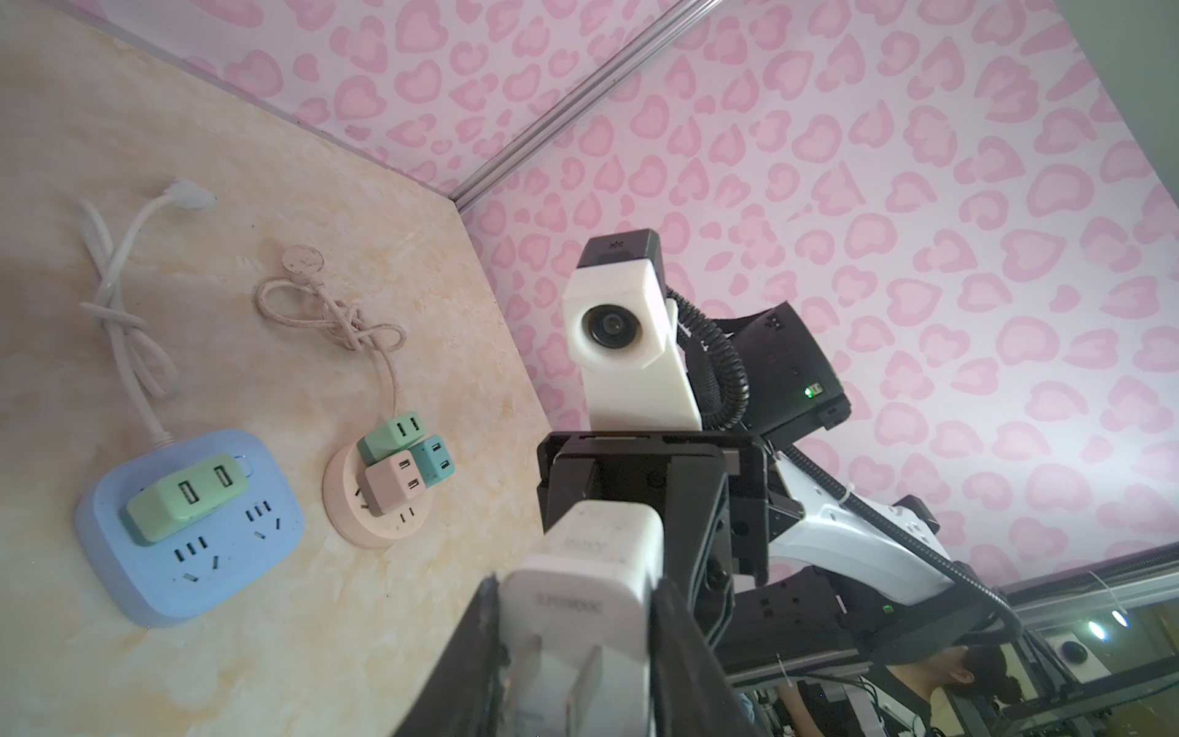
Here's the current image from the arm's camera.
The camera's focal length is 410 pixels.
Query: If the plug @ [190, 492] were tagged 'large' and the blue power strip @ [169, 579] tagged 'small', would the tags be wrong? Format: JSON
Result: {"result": "yes"}
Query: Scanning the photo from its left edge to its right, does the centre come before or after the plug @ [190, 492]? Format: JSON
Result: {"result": "after"}
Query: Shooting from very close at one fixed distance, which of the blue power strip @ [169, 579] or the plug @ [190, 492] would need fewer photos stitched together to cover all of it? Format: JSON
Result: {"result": "the plug"}
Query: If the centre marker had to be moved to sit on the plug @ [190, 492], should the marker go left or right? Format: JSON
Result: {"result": "left"}
